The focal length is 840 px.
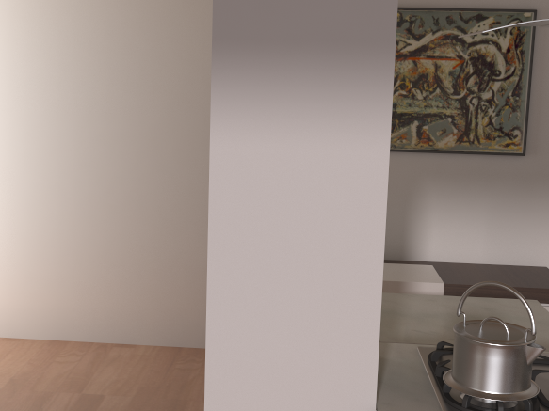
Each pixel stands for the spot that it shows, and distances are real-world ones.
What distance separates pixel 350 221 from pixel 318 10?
1.54ft

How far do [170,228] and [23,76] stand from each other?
1.24 meters

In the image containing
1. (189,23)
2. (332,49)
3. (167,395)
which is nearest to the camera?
(332,49)

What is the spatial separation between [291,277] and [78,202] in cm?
323

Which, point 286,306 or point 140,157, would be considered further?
point 140,157

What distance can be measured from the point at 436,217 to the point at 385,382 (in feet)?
9.23

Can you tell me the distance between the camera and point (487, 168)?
479 centimetres

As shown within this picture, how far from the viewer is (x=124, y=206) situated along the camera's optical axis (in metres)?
4.90

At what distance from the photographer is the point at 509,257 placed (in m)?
4.87

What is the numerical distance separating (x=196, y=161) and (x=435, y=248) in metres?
1.47

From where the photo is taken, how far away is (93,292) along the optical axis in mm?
4996

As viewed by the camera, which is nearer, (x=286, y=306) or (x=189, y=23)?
(x=286, y=306)

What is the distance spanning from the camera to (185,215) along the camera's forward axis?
4897 millimetres

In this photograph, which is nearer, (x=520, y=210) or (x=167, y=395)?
(x=167, y=395)

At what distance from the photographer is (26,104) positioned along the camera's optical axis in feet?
15.8

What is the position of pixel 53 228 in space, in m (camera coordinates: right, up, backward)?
(-1.33, -0.14, -4.94)

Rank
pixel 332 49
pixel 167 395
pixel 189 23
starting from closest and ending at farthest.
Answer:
pixel 332 49, pixel 167 395, pixel 189 23

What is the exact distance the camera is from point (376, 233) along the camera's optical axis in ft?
6.20

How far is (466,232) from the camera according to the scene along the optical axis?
15.9 feet

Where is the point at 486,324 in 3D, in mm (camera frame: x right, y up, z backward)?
(513, -290, -2062)

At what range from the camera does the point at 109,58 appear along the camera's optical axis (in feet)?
15.6

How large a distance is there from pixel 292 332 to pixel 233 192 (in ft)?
1.16

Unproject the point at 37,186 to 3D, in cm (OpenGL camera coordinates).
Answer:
(-141, 11, -490)
